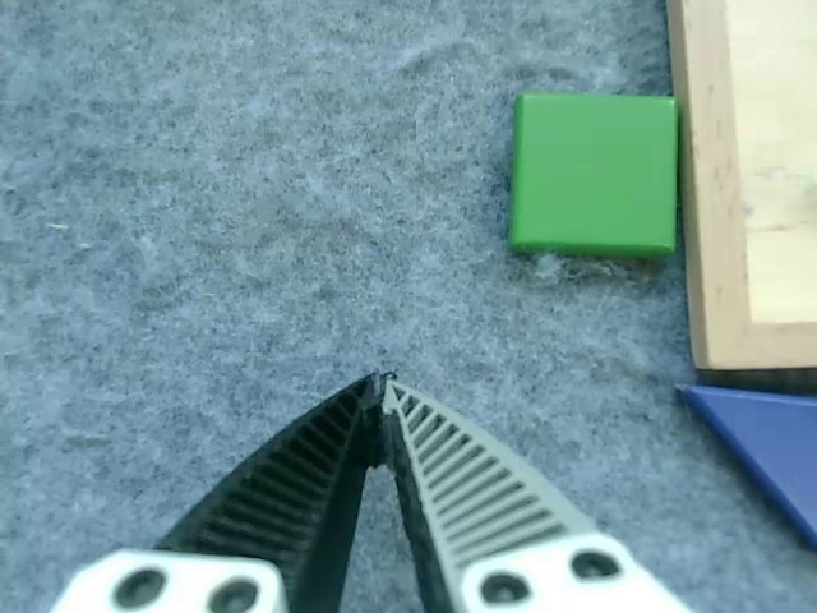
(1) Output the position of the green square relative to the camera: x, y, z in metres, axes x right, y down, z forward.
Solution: (0.039, -0.025, 0.123)
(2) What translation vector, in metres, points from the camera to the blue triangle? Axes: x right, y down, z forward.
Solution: (0.073, 0.024, 0.117)
